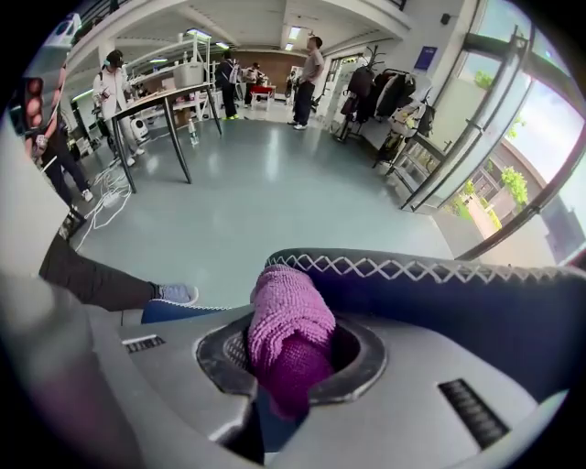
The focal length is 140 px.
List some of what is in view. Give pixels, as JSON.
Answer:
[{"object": "cloth", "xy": [288, 311]}, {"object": "clothes rack", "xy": [385, 92]}, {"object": "table", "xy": [169, 101]}]

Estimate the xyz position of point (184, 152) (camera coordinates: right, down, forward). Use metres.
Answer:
(-1.313, -0.951, 1.238)

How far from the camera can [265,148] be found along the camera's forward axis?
4.997ft

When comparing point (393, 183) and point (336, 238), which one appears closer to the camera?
point (336, 238)

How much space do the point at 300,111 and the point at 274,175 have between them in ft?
5.57

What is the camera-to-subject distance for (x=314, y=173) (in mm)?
1393

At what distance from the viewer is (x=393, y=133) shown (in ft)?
4.66

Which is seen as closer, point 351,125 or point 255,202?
point 255,202

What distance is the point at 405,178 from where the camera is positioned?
165.6 cm

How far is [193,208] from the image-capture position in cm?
87.6

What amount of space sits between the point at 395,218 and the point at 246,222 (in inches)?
56.45

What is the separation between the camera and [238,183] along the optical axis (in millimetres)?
1098

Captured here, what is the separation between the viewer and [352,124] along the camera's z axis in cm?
203.4

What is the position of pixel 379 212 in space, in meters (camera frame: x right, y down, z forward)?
(0.855, -0.208, 1.265)

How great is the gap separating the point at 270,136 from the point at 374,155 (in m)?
1.82

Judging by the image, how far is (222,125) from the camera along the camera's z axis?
1819mm

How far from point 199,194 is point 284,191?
0.70m

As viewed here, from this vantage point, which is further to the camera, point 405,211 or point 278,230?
point 405,211
